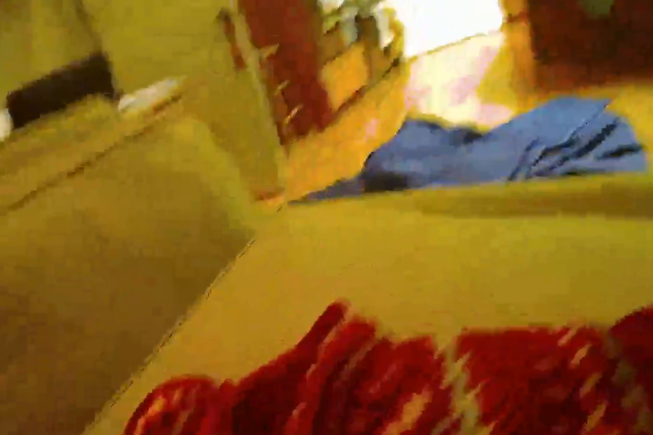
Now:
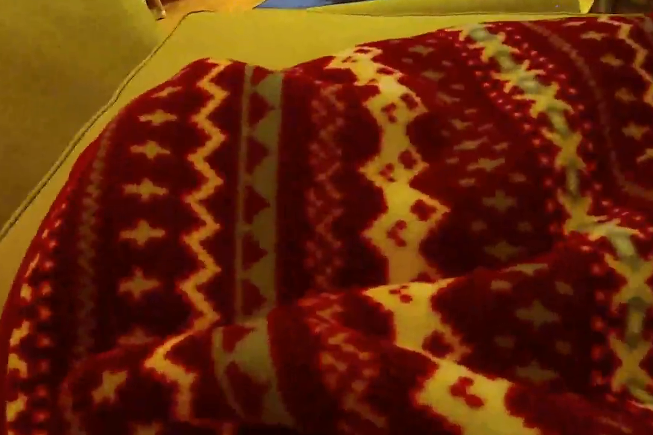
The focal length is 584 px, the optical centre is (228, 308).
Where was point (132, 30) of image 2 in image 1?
[235, 223]
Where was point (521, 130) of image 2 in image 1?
out of view
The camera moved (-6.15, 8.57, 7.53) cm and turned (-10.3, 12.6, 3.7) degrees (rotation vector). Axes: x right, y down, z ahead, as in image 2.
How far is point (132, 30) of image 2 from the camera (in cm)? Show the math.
Match in image 1: (235, 223)
Lens distortion: too large to triangulate
Depth by eye: about 71.7 cm
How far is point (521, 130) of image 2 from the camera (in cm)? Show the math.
Match in image 1: out of view, so can't triangulate
Depth by eye: about 21.2 cm
